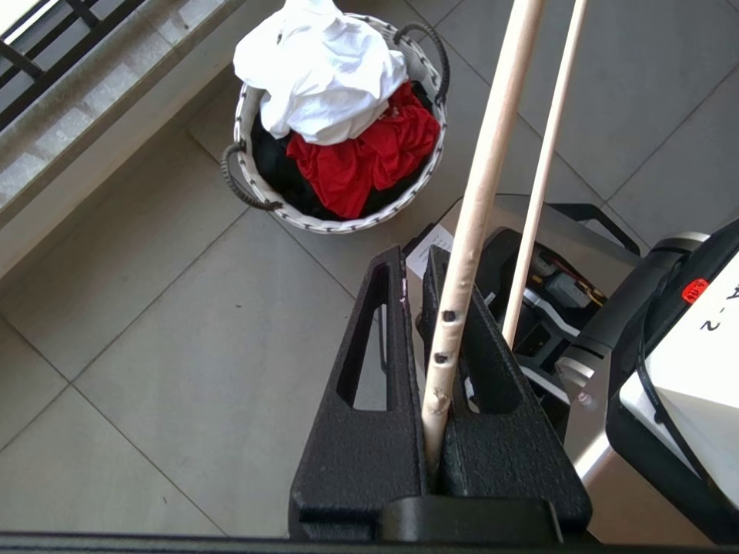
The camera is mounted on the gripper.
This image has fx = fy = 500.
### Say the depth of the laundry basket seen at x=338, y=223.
35.0 in

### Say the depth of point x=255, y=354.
45.9 in

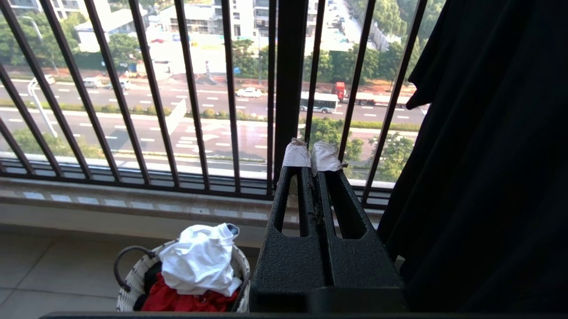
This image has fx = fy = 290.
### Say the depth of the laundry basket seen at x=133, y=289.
34.2 in

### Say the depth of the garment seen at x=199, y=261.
32.3 in

